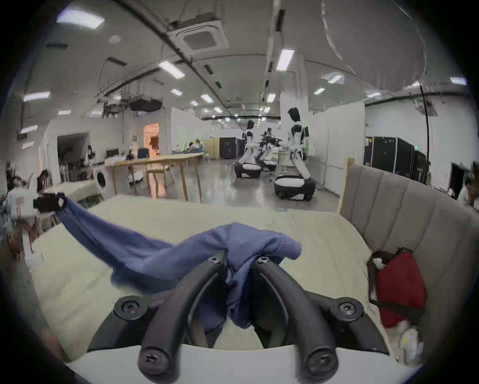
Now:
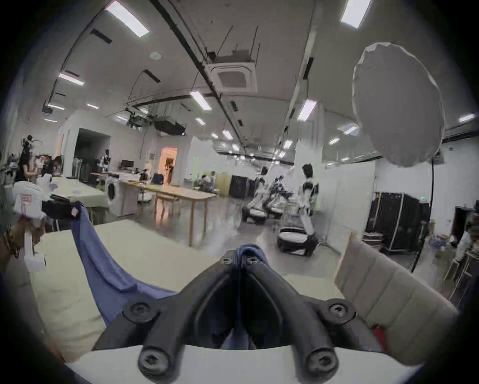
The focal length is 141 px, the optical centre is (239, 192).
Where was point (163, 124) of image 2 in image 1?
[138, 104]
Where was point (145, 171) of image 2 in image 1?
[130, 152]
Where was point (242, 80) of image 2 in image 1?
[210, 39]
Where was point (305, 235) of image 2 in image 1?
[302, 180]
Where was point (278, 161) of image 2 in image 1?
[264, 117]
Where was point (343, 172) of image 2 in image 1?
[331, 113]
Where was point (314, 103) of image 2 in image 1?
[292, 51]
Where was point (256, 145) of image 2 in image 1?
[239, 104]
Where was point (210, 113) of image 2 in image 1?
[184, 79]
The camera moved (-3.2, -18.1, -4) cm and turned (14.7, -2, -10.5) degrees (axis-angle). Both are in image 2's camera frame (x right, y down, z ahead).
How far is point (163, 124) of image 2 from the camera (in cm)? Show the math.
In image 1: (138, 104)
Lens distortion: too large to triangulate
Depth ≈ 564.8 cm
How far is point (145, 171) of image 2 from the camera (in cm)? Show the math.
In image 1: (130, 152)
Lens distortion: too large to triangulate
Depth ≈ 353.8 cm
